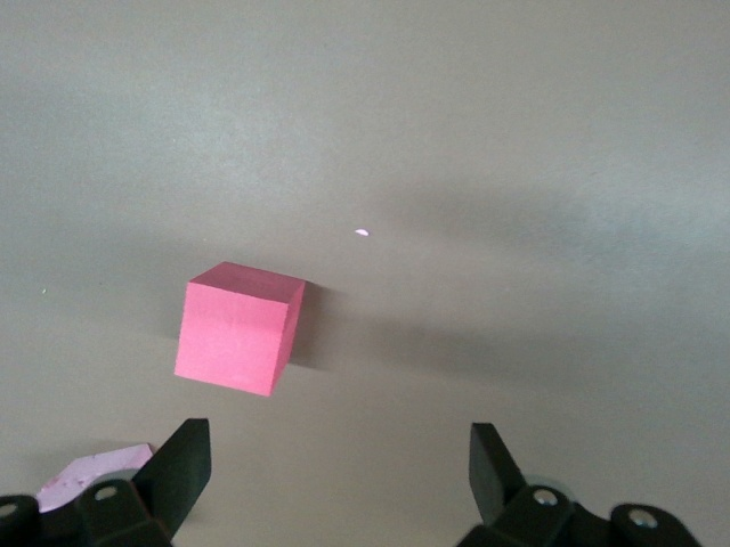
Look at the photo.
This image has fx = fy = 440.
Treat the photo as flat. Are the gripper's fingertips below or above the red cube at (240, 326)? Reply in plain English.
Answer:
The gripper's fingertips appear below the red cube at (240, 326) in the photo.
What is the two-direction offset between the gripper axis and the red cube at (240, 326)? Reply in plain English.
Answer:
Go 6.4 cm left and 2.6 cm up.
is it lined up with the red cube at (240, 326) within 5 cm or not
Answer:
no
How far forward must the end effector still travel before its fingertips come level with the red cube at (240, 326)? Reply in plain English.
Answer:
Around 9.5 cm to go.
